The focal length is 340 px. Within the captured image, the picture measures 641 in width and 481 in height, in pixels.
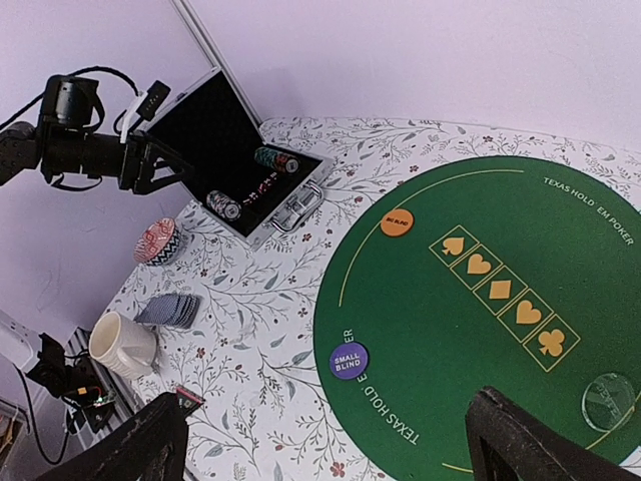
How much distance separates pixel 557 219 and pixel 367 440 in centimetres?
36.2

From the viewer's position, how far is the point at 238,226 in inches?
24.04

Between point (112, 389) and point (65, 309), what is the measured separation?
0.291m

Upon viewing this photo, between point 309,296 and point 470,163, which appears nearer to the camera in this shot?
point 309,296

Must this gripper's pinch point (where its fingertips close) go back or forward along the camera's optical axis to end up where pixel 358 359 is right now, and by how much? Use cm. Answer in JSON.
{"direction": "forward", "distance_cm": 28.9}

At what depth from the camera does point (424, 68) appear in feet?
1.755

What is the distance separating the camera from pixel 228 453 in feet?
1.190

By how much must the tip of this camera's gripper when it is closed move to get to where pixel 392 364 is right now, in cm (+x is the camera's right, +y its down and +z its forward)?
(7.8, 9.0, 27.1)

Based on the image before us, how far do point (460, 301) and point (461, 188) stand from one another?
187 millimetres

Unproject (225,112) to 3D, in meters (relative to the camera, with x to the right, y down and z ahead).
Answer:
(-0.195, -0.254, 0.641)

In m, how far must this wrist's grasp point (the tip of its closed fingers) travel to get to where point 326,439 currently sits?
0.297

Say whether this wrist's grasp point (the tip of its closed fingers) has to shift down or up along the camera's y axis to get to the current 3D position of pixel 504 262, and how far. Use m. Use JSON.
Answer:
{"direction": "up", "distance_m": 0.023}

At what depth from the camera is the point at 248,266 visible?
1.841 feet

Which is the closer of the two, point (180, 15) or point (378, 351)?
point (378, 351)

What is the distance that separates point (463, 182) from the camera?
19.15 inches

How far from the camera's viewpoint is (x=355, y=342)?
400mm

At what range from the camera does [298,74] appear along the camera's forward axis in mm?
712

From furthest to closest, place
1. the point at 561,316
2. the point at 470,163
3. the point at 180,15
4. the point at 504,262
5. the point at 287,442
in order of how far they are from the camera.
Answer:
the point at 180,15 > the point at 470,163 > the point at 504,262 > the point at 287,442 > the point at 561,316

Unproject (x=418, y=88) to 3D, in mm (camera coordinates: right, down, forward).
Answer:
(178, -278, 577)

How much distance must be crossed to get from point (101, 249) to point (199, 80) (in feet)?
1.483

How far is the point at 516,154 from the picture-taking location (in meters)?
0.480

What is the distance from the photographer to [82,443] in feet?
1.454

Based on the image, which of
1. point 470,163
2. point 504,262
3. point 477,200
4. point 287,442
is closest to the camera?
point 287,442

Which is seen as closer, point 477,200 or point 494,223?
point 494,223

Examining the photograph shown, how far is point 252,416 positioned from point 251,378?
5.4cm

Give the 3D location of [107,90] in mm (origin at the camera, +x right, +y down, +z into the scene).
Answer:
(-481, -331, 611)

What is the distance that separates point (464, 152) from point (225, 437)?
22.05 inches
